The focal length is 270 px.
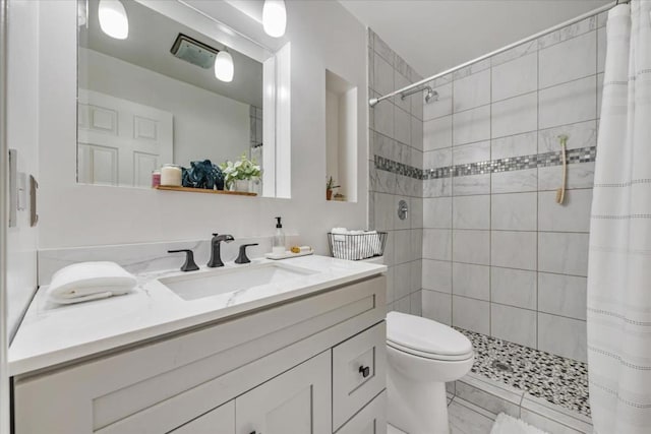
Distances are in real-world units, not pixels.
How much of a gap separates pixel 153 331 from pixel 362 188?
4.96 feet

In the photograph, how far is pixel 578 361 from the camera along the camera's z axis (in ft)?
5.92

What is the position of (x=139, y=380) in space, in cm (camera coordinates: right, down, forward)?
(-32, 28, 46)

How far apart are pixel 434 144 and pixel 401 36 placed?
942 millimetres

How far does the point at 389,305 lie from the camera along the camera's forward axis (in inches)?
80.0

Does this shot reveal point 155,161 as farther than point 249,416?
Yes

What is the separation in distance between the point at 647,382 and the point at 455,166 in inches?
66.9

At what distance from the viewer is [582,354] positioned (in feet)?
5.87

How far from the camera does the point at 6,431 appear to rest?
0.35 meters

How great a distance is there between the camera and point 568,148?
186cm

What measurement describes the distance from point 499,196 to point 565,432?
1.46m

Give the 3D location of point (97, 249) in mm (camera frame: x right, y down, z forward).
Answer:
(-691, 99, 822)

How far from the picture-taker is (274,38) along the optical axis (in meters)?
1.33

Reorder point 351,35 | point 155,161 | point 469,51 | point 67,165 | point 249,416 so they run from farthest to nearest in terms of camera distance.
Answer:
1. point 469,51
2. point 351,35
3. point 155,161
4. point 67,165
5. point 249,416

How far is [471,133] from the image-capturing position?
2.26m

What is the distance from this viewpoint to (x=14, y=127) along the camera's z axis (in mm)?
498

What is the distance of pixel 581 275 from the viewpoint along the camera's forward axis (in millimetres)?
1797

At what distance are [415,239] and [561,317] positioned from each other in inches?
43.6

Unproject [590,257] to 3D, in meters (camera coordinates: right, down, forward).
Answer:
(1.19, 0.18, 1.21)

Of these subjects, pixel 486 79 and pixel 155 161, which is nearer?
pixel 155 161

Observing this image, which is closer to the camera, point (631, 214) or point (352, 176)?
point (631, 214)

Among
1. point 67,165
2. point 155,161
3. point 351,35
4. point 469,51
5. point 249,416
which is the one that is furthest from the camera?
point 469,51

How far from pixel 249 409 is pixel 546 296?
220 centimetres
